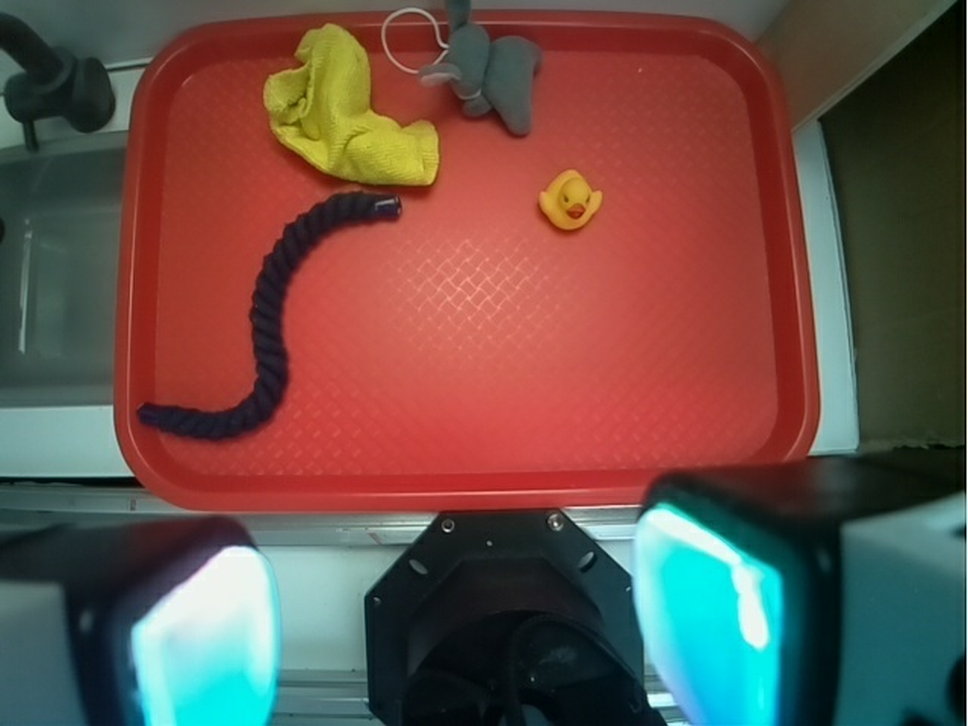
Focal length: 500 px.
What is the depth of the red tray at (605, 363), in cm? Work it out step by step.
Actual size ≈ 42.7 cm
Opposite edges: (119, 266), (804, 256)
Size in pixels = sqrt((804 - 119)^2 + (266 - 256)^2) = 685 px
Depth = focal length * actual size / size in pixels = 500 * 42.7 / 685 = 31.2 cm
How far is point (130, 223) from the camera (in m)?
0.300
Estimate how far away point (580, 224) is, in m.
0.308
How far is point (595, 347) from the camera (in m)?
0.308
